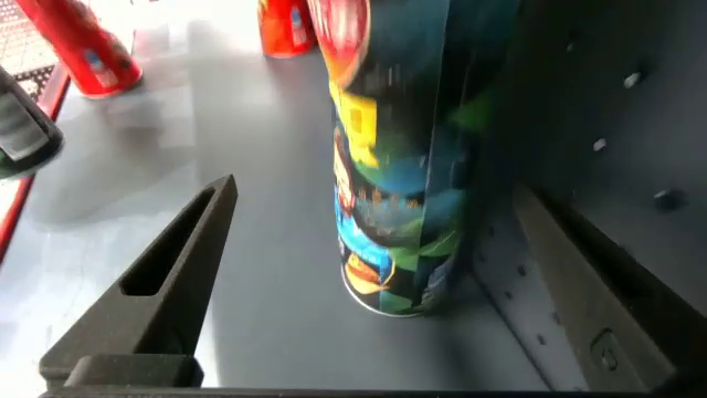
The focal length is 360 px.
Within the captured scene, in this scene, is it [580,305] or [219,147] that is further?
[219,147]

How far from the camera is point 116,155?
32.9 centimetres

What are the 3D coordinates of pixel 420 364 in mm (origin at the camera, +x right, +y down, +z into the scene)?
(37, 88, 191)

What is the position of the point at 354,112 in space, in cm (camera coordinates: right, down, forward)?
(0.1, -2.7, 11.3)

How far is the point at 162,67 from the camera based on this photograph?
1.392ft

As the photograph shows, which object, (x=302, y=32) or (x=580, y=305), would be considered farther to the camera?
(x=302, y=32)

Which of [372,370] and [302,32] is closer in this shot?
[372,370]

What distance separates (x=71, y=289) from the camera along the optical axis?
24.1cm

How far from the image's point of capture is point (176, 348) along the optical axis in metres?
0.08

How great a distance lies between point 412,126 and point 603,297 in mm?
65

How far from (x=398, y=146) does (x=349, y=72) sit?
1.09 inches

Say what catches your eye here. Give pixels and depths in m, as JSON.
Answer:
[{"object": "can", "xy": [403, 166], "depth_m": 0.122}]

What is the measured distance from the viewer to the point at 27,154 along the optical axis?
243mm

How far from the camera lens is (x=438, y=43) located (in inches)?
3.56

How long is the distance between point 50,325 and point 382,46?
26.5 centimetres

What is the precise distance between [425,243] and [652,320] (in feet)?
0.29

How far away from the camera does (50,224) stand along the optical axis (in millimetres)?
279

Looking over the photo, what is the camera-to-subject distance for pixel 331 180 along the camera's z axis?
11.28 inches
